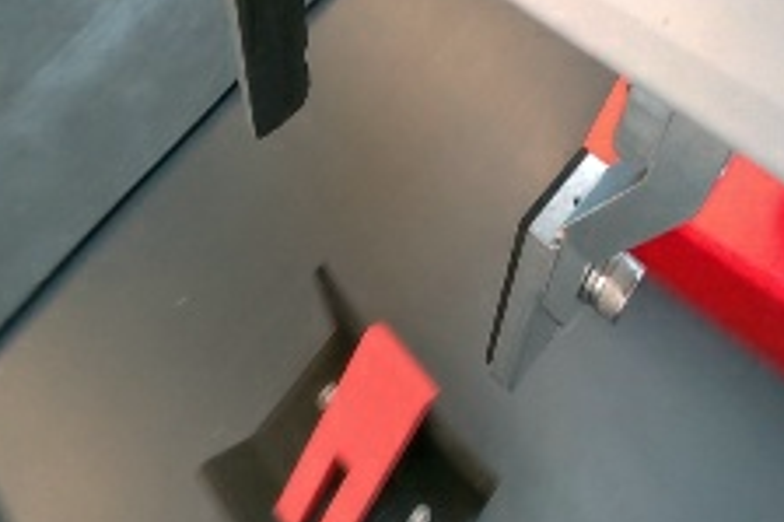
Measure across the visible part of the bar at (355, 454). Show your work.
True size ≈ 4.5 cm
Edge pixels: (315, 431), (391, 474)
Size in the image = sqrt((391 - 315)^2 + (474 - 431)^2) = 87 px
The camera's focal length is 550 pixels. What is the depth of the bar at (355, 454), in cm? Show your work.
Depth = focal length * true size / size in the image = 550 * 4.5 / 87 = 28.4 cm
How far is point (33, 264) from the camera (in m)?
0.38
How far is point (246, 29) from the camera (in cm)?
14.6
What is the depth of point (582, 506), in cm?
30.7
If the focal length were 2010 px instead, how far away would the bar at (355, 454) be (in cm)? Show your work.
Depth = focal length * true size / size in the image = 2010 * 4.5 / 87 = 104.0 cm
